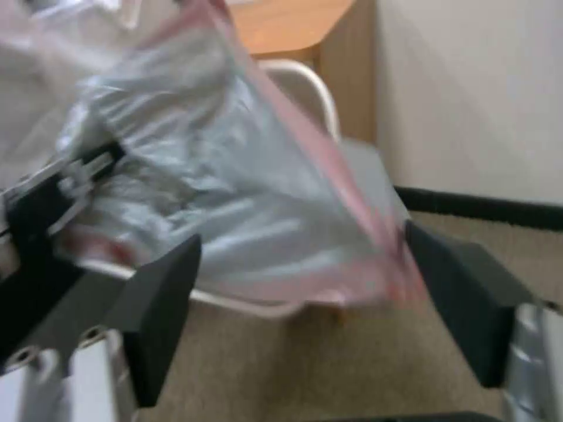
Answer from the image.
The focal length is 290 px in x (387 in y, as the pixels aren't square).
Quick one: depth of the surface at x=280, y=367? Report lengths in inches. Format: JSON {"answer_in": 22.7}
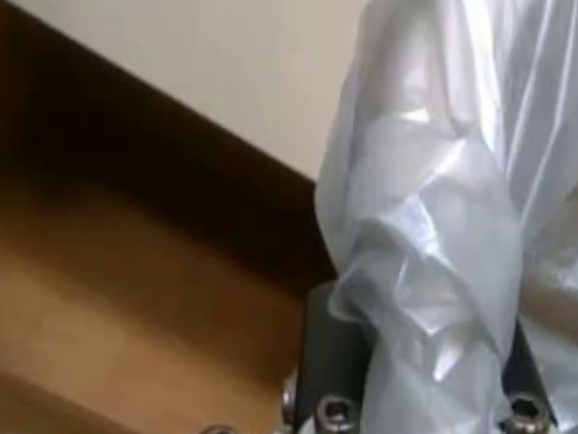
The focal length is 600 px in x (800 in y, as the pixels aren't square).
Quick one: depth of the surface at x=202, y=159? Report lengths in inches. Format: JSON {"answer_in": 25.1}
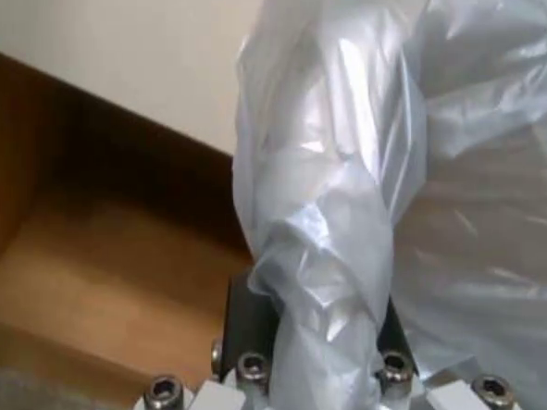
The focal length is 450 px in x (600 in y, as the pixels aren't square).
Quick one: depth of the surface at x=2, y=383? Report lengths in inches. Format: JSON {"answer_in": 16.9}
